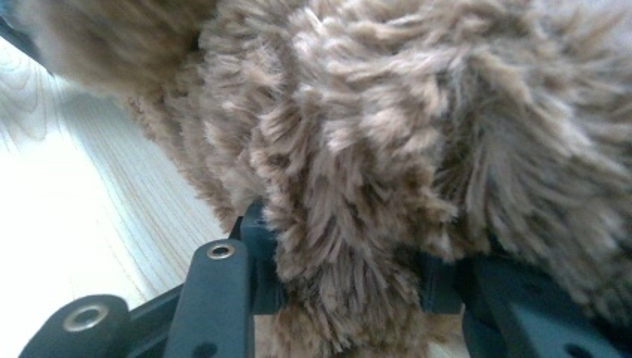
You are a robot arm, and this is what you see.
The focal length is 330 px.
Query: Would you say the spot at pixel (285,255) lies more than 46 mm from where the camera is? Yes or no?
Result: yes
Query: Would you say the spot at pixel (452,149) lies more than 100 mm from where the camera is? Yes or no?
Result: no
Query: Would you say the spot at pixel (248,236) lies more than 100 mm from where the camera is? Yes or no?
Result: no
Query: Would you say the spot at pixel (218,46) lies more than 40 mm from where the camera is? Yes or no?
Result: yes
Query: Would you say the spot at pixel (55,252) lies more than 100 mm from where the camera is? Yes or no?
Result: yes
